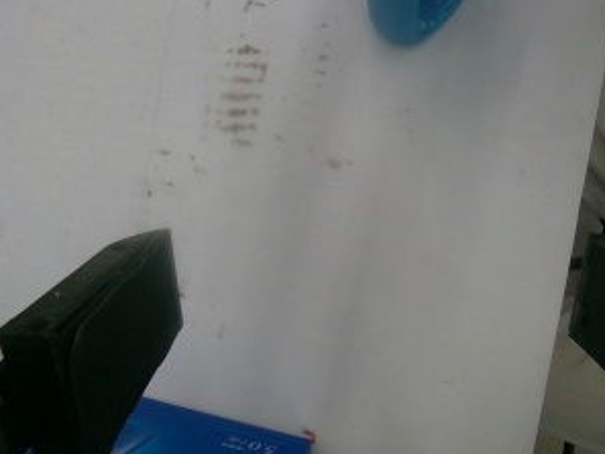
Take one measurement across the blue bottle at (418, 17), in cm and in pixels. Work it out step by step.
True span ~ 5.0 cm
Edge pixels: (371, 17), (449, 17)
Apparent span = 449 - 371 = 78 px
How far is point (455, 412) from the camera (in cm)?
29.1
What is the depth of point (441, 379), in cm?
29.3
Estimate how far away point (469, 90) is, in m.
0.29
